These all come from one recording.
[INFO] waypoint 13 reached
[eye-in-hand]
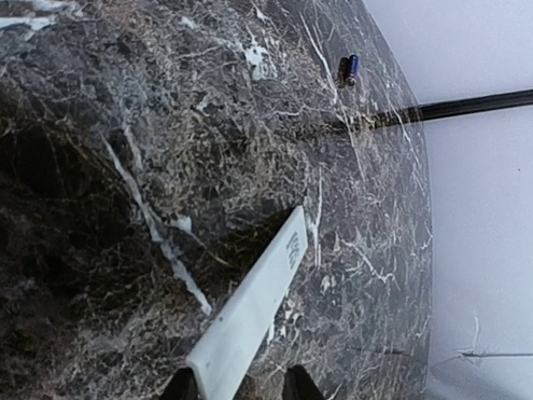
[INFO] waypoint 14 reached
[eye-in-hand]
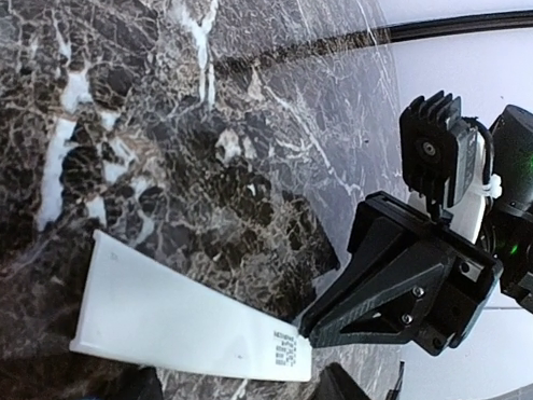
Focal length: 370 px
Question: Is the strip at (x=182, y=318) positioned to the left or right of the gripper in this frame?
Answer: left

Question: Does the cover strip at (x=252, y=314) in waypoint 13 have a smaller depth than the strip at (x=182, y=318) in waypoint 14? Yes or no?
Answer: no

